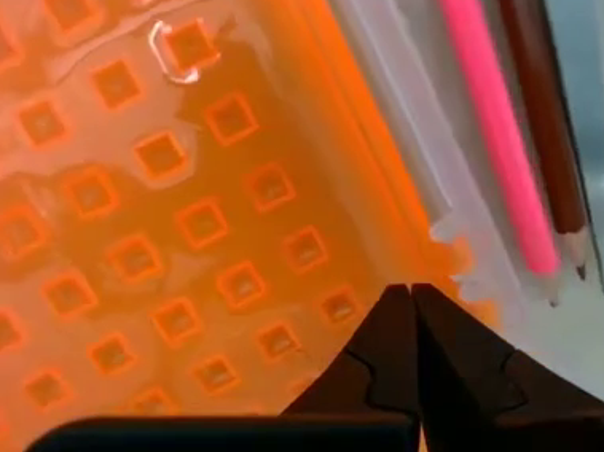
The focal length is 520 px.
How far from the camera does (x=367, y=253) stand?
120 millimetres

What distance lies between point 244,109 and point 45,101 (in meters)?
0.038

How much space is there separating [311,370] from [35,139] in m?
0.079

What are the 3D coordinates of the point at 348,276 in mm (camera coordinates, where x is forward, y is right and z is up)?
(121, 11, -12)

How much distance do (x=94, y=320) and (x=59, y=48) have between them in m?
0.058

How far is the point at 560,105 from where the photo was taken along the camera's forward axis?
0.113 metres

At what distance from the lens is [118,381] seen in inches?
4.89

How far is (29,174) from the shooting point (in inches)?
4.35

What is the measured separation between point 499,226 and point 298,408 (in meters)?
0.081

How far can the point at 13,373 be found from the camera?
0.121m

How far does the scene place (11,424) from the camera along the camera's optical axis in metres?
0.124

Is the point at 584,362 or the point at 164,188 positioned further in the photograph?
the point at 584,362

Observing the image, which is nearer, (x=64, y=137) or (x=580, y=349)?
(x=64, y=137)

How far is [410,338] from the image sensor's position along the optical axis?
79 mm

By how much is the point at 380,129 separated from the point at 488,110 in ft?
0.080

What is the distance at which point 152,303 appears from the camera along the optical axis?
12.0 centimetres

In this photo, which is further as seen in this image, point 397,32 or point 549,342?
point 549,342

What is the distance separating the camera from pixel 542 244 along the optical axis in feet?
0.392

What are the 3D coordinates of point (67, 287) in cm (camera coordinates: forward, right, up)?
(11.7, -5.0, -1.3)

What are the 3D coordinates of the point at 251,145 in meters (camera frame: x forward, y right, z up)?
(0.112, -0.011, 0.017)
